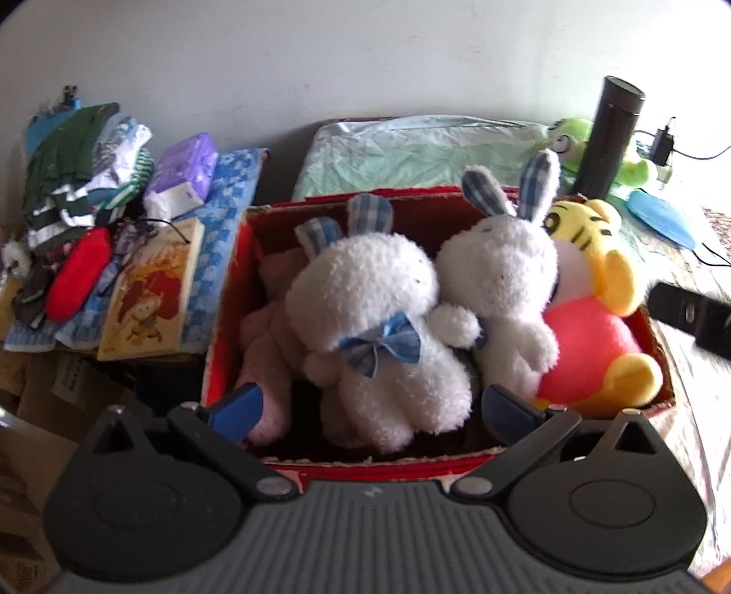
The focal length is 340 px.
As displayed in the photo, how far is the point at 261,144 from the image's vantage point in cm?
63.8

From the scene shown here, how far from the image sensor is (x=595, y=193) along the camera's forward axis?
1.317 feet

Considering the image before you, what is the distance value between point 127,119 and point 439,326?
68.2 centimetres

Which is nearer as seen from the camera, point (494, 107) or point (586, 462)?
point (586, 462)

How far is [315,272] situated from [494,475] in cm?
13.0

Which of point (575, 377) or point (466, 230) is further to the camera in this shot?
point (466, 230)

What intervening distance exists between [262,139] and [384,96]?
0.883 feet

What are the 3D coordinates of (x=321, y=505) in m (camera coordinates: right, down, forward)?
(-0.010, 0.037, 0.054)

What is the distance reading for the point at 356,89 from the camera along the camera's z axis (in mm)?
543

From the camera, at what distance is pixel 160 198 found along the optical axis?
429 mm

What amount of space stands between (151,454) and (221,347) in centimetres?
14.6

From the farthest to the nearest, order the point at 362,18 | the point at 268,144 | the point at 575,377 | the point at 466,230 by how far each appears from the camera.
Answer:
the point at 268,144, the point at 362,18, the point at 466,230, the point at 575,377

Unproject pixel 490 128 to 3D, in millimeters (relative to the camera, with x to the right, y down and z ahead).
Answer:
(211, -324, 542)

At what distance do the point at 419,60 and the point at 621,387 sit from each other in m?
0.59

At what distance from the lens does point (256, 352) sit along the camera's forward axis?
0.21 m

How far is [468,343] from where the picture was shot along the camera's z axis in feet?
0.59

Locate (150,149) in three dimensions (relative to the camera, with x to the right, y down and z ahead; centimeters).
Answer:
(-53.3, -36.5, 61.0)

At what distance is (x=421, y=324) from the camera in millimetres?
182

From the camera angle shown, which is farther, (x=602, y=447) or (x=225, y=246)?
(x=225, y=246)

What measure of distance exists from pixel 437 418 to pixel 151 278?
1.372ft

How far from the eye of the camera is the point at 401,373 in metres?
0.17

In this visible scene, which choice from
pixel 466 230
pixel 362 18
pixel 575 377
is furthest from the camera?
pixel 362 18

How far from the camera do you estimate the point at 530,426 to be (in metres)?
0.10
